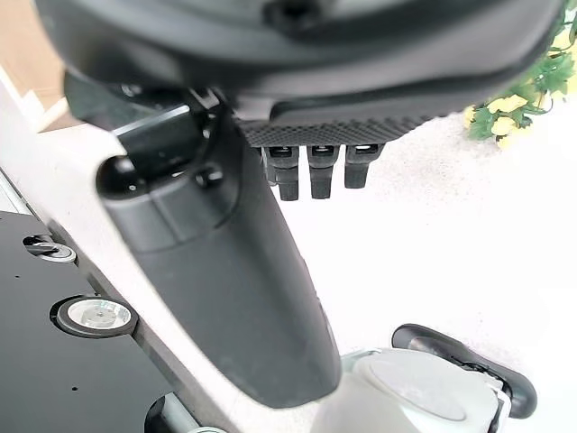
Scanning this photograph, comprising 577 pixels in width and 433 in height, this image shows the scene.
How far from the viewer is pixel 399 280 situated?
472 mm

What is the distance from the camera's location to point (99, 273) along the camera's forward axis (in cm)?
90.6

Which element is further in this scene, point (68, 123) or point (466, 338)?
point (466, 338)

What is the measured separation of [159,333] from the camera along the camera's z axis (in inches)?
27.82

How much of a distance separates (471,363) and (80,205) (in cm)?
127.2

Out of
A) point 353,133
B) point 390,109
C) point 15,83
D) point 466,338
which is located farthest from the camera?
point 466,338

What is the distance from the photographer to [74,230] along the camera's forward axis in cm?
104.9

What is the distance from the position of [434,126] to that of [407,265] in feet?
0.78

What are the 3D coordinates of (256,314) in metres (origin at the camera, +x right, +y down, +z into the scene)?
(-0.008, 0.024, 0.072)

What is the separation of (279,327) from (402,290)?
448 millimetres

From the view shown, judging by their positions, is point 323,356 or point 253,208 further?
point 323,356

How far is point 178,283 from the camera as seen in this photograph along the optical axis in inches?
2.56

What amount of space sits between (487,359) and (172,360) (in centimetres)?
64.4

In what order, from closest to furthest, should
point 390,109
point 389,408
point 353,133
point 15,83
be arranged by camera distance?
1. point 390,109
2. point 353,133
3. point 389,408
4. point 15,83

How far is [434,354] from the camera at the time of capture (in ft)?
1.45

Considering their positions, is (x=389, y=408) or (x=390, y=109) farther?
(x=389, y=408)

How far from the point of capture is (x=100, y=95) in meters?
0.05

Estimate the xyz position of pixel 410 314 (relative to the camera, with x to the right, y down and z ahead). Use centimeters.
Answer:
(20.5, 15.2, 46.3)

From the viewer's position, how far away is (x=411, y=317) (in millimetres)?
462

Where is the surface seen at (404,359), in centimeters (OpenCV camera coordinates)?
(10.0, 11.7, 23.8)

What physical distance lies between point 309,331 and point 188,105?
2.72 inches

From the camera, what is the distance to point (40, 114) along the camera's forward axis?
267 millimetres

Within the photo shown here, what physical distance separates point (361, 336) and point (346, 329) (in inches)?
1.14
